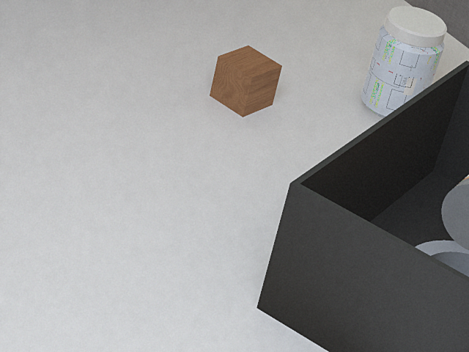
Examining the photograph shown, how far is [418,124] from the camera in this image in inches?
43.85

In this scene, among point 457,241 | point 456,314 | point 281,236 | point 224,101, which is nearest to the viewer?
point 456,314

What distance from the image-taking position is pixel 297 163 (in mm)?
1189

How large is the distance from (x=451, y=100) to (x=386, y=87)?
11.8cm

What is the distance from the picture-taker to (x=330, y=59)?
137.4 cm

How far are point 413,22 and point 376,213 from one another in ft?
0.732

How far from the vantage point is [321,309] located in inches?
38.06

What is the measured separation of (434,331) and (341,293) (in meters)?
0.076

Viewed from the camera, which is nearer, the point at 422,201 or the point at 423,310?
the point at 423,310

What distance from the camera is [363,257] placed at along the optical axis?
3.037 feet

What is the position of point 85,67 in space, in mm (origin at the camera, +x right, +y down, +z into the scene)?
(-146, -106, 1258)

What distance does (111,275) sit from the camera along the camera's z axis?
1003mm

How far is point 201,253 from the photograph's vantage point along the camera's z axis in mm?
1048

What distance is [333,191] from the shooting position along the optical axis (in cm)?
101.2

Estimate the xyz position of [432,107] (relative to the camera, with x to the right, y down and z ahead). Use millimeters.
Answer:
(173, -60, 1125)

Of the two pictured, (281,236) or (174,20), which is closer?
(281,236)

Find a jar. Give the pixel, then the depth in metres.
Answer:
(403, 59), 1.246 metres

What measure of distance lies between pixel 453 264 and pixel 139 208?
263 millimetres
